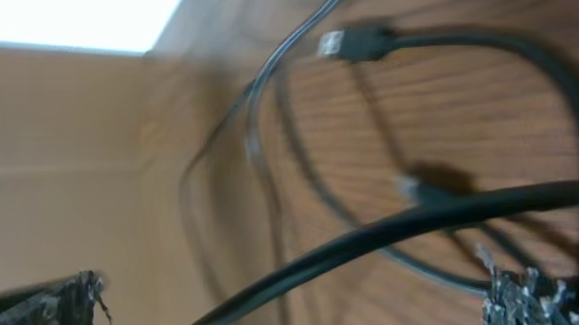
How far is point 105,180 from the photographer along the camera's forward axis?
0.749 m

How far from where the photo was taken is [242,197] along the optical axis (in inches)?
13.08

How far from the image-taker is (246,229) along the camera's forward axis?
0.324m

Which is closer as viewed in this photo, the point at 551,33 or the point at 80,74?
the point at 551,33

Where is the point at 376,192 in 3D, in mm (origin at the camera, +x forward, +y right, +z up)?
(181, 39, -14)

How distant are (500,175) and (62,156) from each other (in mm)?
762

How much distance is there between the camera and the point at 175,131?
54.6 centimetres

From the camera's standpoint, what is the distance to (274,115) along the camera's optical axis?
27.1 centimetres

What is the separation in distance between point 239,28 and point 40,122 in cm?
56.0

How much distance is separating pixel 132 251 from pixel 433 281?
2.360ft

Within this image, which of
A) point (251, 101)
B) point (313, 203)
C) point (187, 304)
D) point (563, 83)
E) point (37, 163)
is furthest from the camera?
point (37, 163)

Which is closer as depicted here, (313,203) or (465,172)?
(465,172)

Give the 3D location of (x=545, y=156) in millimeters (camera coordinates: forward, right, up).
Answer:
(115, 73, 2)

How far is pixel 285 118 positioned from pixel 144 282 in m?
0.641

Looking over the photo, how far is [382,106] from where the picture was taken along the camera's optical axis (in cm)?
17.5

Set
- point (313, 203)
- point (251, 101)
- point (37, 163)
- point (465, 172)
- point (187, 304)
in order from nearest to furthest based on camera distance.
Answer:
point (465, 172) → point (313, 203) → point (251, 101) → point (187, 304) → point (37, 163)

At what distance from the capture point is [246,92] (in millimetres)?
310

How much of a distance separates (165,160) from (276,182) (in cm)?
39.5

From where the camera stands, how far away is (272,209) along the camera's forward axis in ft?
0.914

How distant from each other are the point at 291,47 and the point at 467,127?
0.448 feet

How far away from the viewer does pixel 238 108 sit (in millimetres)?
329

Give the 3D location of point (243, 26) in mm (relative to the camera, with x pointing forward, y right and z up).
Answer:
(312, -36, 106)
